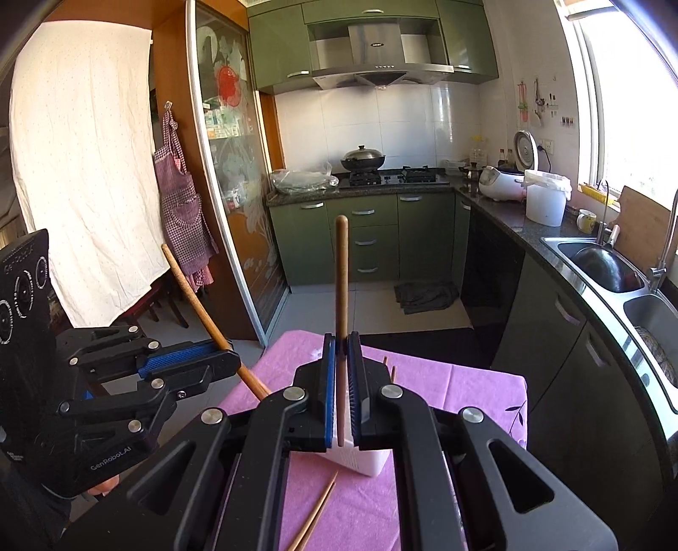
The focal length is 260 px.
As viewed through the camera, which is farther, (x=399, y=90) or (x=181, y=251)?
(x=399, y=90)

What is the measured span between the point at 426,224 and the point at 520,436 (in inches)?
60.58

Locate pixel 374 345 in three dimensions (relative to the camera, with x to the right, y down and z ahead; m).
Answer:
(0.226, 0.392, 1.522)

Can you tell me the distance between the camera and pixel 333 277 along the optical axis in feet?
6.561

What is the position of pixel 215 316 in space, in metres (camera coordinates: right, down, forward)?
(-0.969, 0.294, 1.928)

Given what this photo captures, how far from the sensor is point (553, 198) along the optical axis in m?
0.786

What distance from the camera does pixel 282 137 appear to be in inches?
75.95

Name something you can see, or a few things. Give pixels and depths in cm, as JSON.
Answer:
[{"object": "white holder", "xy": [360, 460], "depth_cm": 28.0}]

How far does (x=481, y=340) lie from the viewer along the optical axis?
4.240ft

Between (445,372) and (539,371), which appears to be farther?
(539,371)

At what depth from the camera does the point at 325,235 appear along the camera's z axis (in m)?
1.801

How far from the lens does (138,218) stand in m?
0.946

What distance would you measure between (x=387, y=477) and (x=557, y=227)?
115.1cm

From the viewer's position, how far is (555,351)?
58.3 cm

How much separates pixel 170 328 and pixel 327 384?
233.2 centimetres

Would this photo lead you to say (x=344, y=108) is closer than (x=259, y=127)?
No

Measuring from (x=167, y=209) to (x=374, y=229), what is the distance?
128.8cm

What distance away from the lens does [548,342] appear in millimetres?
629
